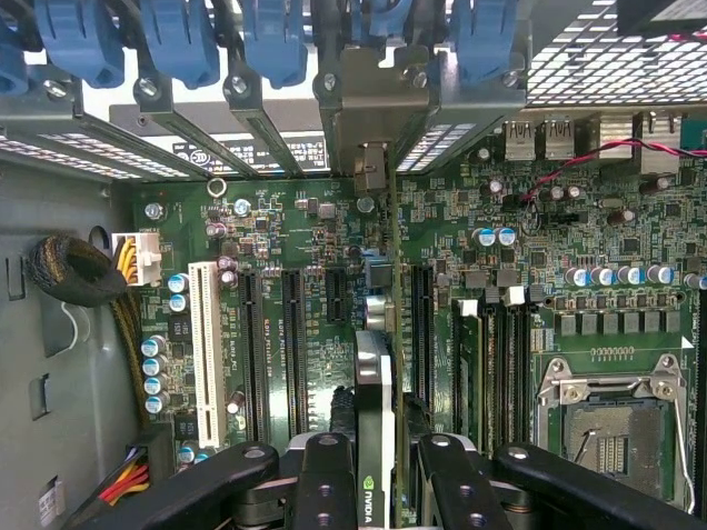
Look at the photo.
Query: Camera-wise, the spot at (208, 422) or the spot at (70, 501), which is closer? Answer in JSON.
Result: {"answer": "spot at (70, 501)"}
